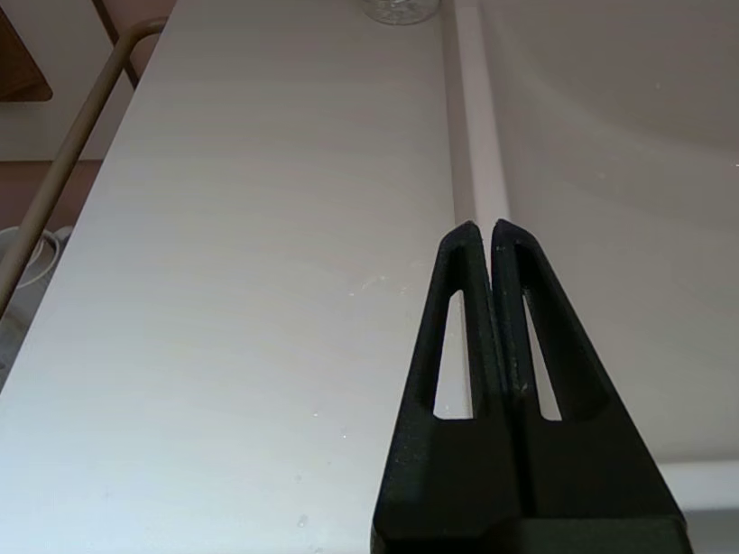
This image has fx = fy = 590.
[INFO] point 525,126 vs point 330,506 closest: Point 330,506
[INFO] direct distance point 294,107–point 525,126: 16 centimetres
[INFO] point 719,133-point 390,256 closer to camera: Point 390,256
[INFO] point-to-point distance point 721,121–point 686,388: 23 centimetres
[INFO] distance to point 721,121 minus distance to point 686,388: 10 centimetres
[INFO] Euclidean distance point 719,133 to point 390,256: 30 centimetres
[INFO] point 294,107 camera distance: 41 centimetres
